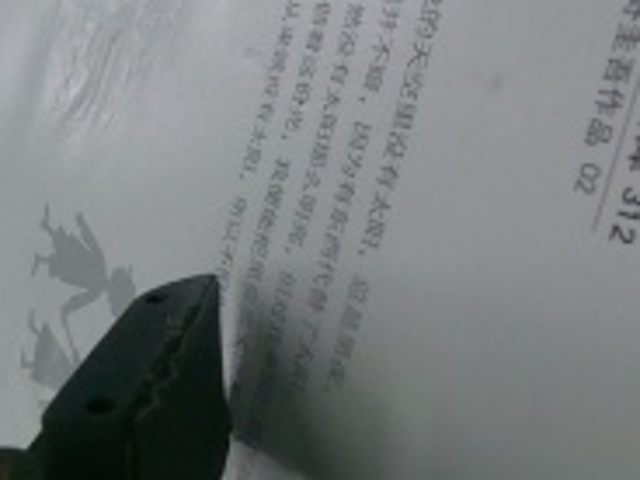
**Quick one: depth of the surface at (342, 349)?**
9.1 centimeters from the camera.

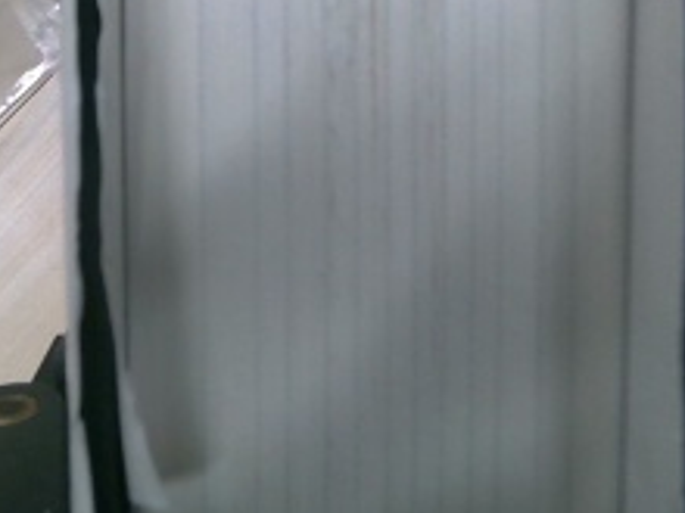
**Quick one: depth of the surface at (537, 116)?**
6.7 centimeters from the camera.

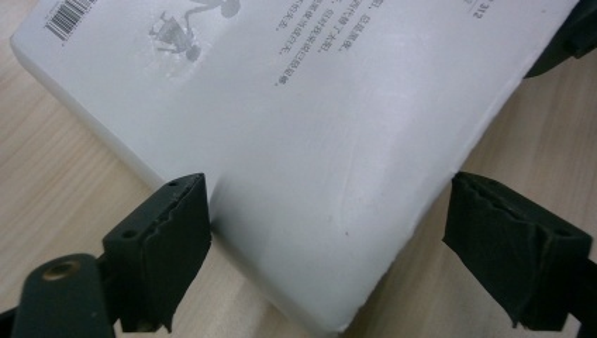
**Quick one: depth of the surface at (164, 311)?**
6.5 centimeters from the camera.

